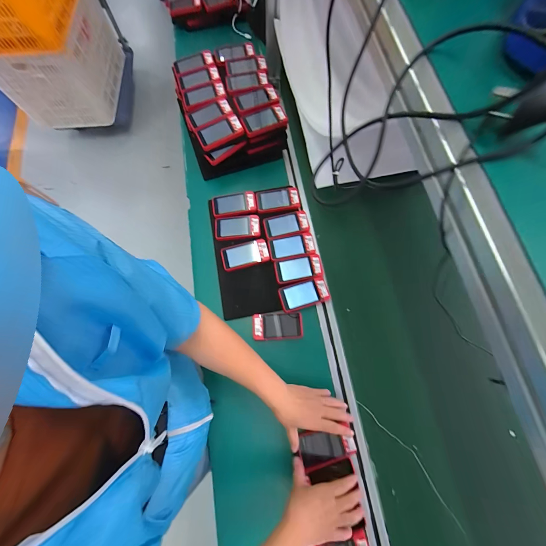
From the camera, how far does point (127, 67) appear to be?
1.74 metres

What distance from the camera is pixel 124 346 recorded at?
252 mm

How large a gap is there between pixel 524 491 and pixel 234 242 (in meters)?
1.08

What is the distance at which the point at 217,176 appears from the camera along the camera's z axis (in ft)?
2.49

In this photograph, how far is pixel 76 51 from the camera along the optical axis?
1.21m

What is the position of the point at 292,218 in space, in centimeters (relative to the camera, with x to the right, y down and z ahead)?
(5.4, -14.8, 69.3)

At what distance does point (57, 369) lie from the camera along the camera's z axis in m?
0.15

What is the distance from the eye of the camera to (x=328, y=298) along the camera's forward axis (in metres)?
0.64

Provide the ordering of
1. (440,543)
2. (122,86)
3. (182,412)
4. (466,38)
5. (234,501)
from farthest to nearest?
(122,86) > (440,543) > (234,501) > (182,412) > (466,38)

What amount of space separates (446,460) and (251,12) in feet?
5.76

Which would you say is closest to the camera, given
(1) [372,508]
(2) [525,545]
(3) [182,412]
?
(3) [182,412]

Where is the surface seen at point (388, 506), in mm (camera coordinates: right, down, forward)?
(396, 801, 879)

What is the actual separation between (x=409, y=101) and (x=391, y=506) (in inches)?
46.56

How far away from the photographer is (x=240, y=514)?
0.60m

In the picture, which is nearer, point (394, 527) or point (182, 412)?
point (182, 412)

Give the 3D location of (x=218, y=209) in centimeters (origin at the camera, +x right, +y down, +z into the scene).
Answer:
(-15.5, -17.9, 71.4)

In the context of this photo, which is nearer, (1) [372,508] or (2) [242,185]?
(1) [372,508]

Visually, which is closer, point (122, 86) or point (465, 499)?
point (465, 499)

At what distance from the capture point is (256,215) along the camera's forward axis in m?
0.69

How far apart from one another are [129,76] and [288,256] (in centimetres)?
202.3

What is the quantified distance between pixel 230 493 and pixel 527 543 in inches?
31.82

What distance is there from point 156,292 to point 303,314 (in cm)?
40.3

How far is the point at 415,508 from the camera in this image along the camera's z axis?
84.0 cm
